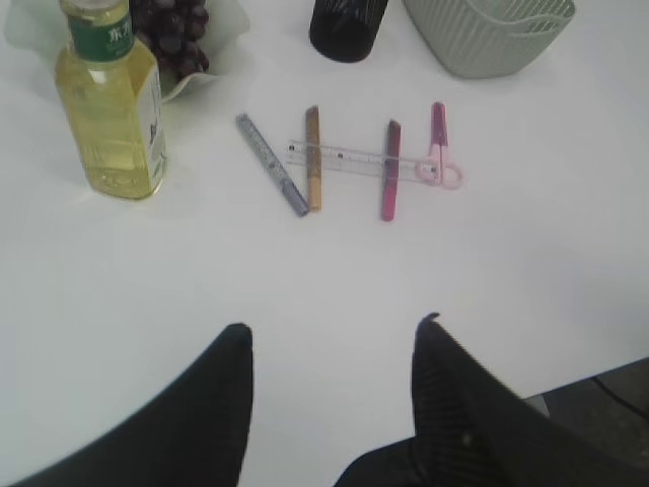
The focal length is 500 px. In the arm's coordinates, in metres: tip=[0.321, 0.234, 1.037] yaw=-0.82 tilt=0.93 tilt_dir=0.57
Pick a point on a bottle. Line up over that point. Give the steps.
Bottle: at (106, 71)
Where the gripper would land: (236, 472)
Gap right in the image ≈ -0.119 m
Gap up in the image ≈ 0.224 m
Image right, in the arm's axes = (cos(yaw), sin(yaw)) = (cos(-0.82), sin(-0.82)) = (0.682, -0.731)
Image up, in the arm's axes = (-sin(yaw), cos(yaw)) = (0.731, 0.682)
Move = gap right * image right + gap up * image up = -0.119 * (0.682, -0.731) + 0.224 * (0.731, 0.682) = (0.083, 0.240) m
Target = tip + move = (0.321, 0.234) + (0.083, 0.240) = (0.404, 0.474) m
Distance to move = sqrt(0.083^2 + 0.240^2) = 0.254 m
Lined up before the move (within 0.02 m)? 0.254 >= 0.02, so no
